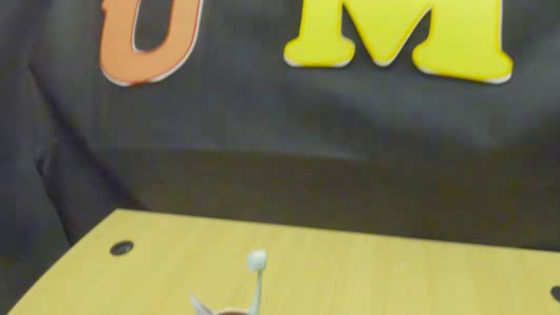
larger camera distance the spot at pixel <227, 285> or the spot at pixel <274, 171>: spot at pixel <274, 171>
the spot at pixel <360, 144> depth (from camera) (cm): 56
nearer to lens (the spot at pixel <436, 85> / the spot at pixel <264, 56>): spot at pixel <436, 85>
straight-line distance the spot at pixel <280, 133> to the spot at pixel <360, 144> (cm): 14
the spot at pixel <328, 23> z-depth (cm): 52
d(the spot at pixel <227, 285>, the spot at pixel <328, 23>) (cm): 52
